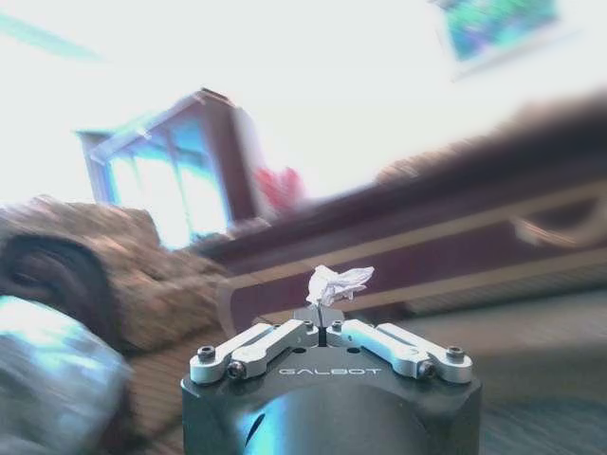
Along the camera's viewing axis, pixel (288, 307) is 0.73 m out.
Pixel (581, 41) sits 1.94 m from the camera.
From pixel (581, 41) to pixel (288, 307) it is 2.26 m.
